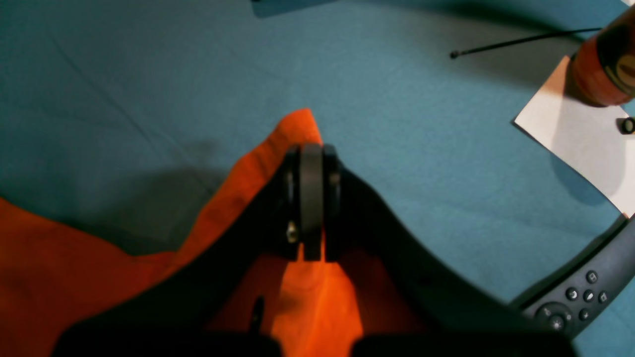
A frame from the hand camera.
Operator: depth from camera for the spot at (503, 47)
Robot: 23.3 centimeters.
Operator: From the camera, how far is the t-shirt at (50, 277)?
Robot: Somewhere near 19.9 centimeters.
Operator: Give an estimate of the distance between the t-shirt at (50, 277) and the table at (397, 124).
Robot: Close to 28.9 centimeters.
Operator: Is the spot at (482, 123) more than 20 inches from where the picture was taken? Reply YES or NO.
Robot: NO.
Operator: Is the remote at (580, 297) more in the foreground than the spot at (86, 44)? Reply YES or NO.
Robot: YES.
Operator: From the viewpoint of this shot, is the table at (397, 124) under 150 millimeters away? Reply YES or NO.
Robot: NO.
